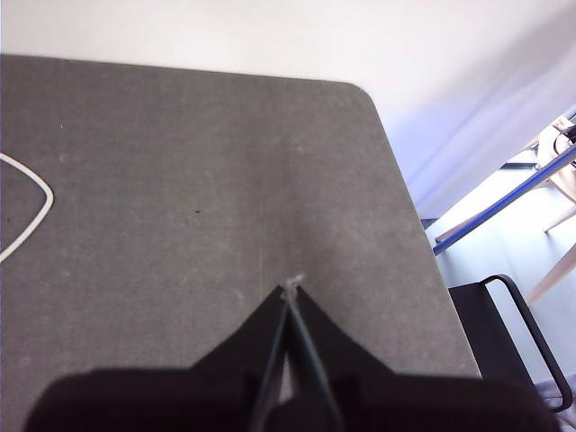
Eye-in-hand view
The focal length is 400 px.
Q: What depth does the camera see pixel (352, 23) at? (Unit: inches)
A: 27.4 in
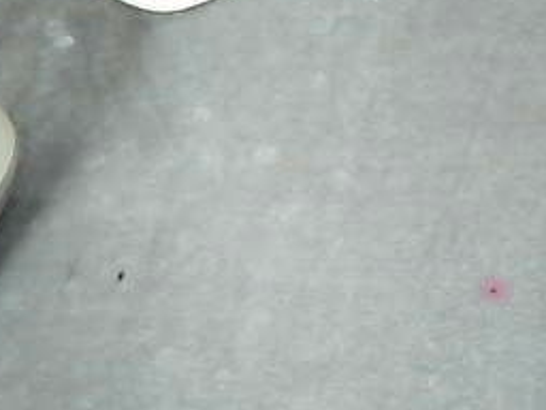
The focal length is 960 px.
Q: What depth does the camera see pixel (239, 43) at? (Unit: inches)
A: 19.0 in
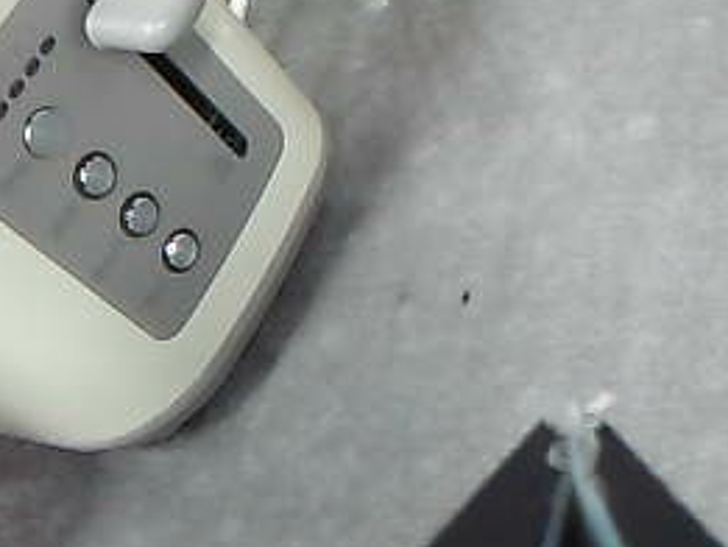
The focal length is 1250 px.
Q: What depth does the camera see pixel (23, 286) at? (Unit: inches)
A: 14.8 in
